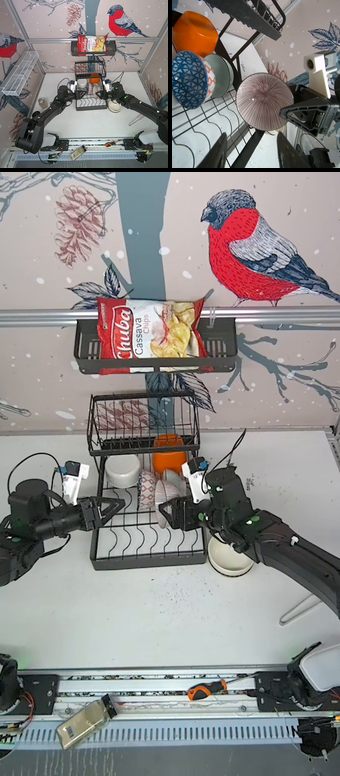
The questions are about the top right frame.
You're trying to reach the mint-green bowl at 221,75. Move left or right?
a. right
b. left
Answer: b.
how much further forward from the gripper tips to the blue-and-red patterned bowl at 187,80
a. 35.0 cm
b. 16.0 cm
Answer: b.
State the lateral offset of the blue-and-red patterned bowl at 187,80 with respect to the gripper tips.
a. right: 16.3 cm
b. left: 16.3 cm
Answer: b.
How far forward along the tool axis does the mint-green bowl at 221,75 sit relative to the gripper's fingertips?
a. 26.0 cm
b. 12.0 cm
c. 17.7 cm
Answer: c.
